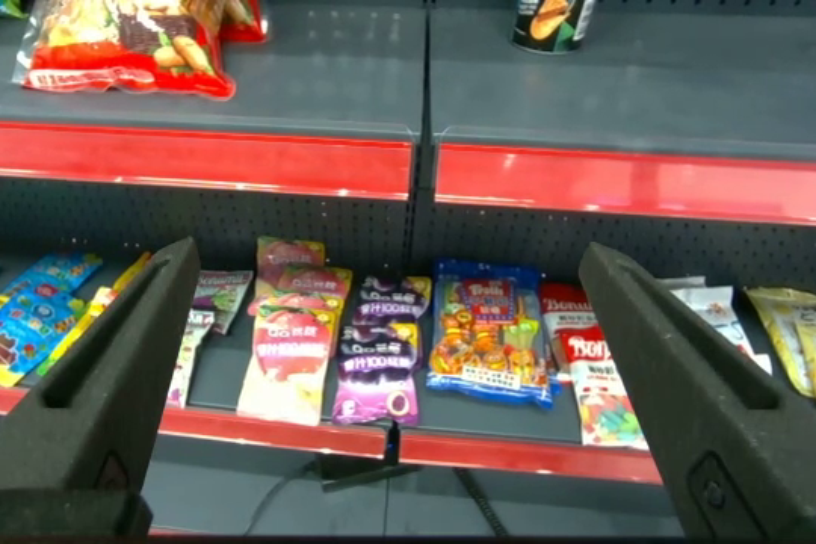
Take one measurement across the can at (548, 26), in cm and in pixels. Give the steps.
Physical size ≈ 6.2 cm
Endpoints: (514, 26), (587, 26)
Apparent size = 587 - 514 = 73 px
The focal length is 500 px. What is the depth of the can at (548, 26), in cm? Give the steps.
Depth = focal length * physical size / apparent size = 500 * 6.2 / 73 = 42.5 cm
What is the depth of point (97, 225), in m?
0.853
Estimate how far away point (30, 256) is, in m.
0.904
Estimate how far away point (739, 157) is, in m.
0.323
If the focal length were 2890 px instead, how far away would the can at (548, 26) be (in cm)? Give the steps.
Depth = focal length * physical size / apparent size = 2890 * 6.2 / 73 = 245.5 cm
